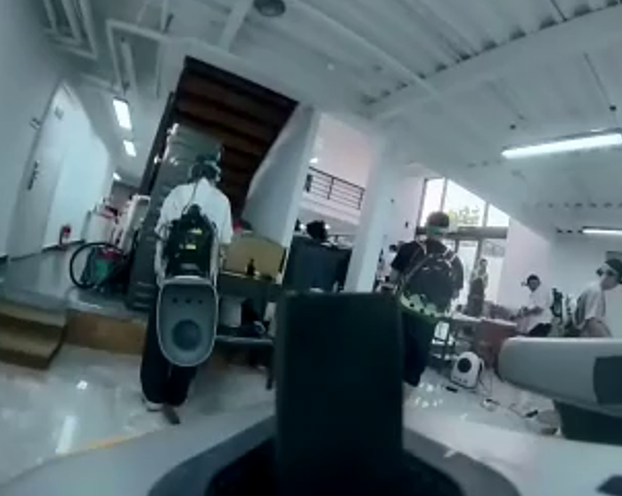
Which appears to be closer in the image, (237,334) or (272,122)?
(237,334)

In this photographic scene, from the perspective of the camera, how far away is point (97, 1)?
1.95 meters

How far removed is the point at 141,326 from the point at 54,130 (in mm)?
2670

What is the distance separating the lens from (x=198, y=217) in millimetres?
1620

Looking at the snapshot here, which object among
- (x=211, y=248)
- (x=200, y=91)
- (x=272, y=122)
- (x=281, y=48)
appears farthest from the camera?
(x=272, y=122)

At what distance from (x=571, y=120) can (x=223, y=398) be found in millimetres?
3695

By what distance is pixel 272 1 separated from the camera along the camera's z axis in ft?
4.96

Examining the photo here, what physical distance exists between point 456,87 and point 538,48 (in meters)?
0.71

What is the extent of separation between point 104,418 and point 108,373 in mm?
538

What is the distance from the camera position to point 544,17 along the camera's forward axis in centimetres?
136.7

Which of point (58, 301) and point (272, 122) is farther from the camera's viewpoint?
point (272, 122)

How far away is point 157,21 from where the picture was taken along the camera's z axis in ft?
7.35

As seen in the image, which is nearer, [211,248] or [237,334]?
[211,248]

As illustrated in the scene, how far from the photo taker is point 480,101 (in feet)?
8.13

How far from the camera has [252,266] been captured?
2581 mm

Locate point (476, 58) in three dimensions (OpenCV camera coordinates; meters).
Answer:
(1.223, -1.405, 1.927)

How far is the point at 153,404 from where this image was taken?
1.64 metres

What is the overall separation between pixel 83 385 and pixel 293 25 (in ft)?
9.59

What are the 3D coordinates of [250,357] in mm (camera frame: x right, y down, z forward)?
(-542, 976, 2669)

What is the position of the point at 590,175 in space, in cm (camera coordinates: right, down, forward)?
(337.4, -87.1, 295.7)

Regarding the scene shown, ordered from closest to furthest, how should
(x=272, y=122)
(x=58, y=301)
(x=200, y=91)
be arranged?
(x=58, y=301) < (x=200, y=91) < (x=272, y=122)

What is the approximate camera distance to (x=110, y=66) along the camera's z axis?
2.73 m

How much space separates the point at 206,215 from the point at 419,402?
7.885ft
